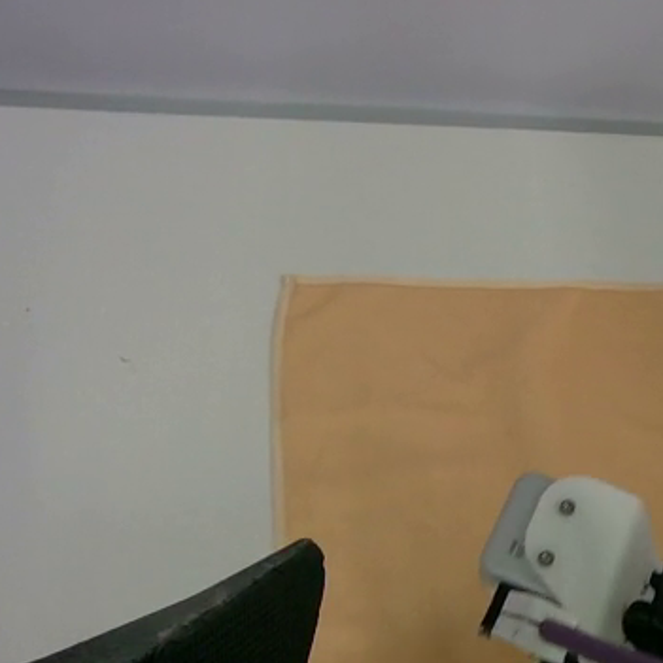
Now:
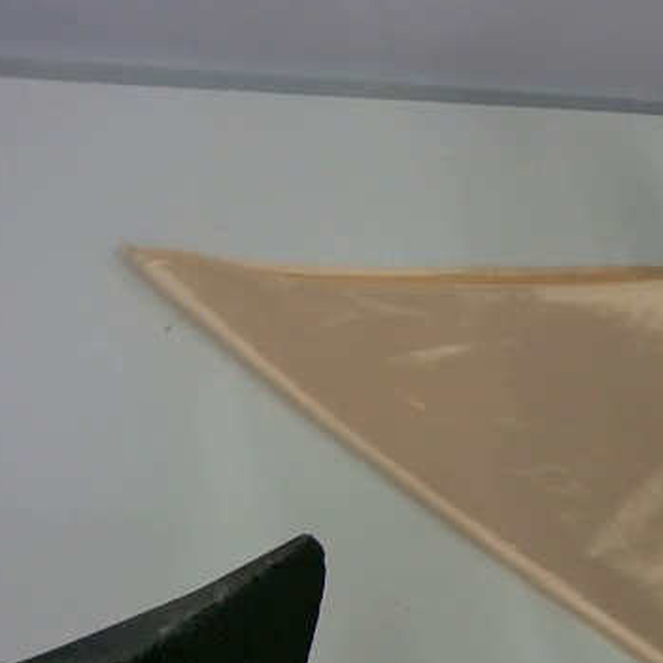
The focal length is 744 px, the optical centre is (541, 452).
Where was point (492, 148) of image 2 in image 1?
[604, 174]
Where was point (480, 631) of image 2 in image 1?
hidden
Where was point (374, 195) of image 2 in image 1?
[497, 217]
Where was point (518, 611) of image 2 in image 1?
hidden
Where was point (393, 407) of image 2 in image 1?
[508, 405]
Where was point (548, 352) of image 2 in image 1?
[651, 361]
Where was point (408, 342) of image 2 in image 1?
[523, 349]
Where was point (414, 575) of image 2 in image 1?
hidden
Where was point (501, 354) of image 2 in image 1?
[607, 361]
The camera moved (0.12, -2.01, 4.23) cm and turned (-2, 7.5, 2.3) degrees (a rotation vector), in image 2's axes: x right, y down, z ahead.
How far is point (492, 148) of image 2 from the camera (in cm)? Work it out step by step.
Same point in image 1: (604, 174)
Lens distortion: small
With the camera's turn undone = (604, 174) rotated by (2, -7.5, -2.3) degrees = (495, 144)
Disparity in y = 144 - 148 = -4 px, too small to triangulate
Depth ≈ 60.8 cm
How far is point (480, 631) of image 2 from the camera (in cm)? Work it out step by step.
Same point in image 1: hidden, so can't triangulate
Depth ≈ 44.4 cm
